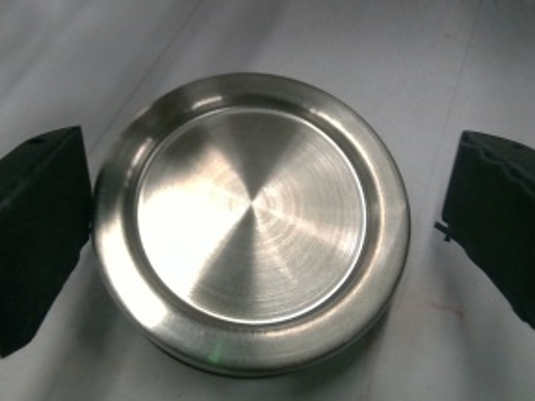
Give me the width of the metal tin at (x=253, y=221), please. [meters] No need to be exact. 0.07 m
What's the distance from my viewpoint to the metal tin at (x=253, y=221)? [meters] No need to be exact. 0.09 m
